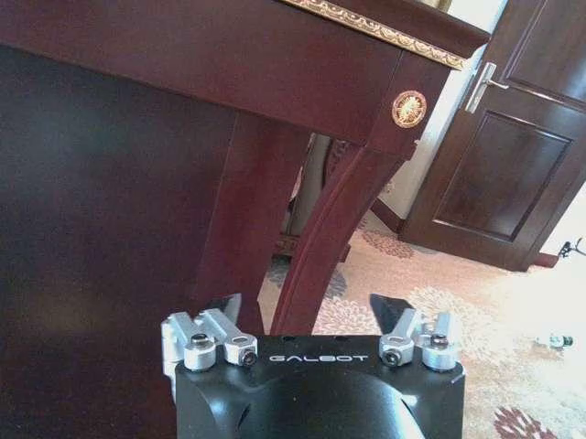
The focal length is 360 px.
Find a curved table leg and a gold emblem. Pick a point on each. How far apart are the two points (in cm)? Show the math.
Curved table leg: at (363, 171), depth ≈ 46.4 cm
Gold emblem: at (409, 105), depth ≈ 41.2 cm
Difference across the image ≈ 8.2 cm
Depth difference = 46.4 - 41.2 = 5.2 cm
Straight-line distance = √(difference across the image² + depth difference²) = √(8.2² + 5.2²) = 9.7 cm
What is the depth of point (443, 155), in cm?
188.5
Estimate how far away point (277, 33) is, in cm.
35.2
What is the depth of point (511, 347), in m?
1.388
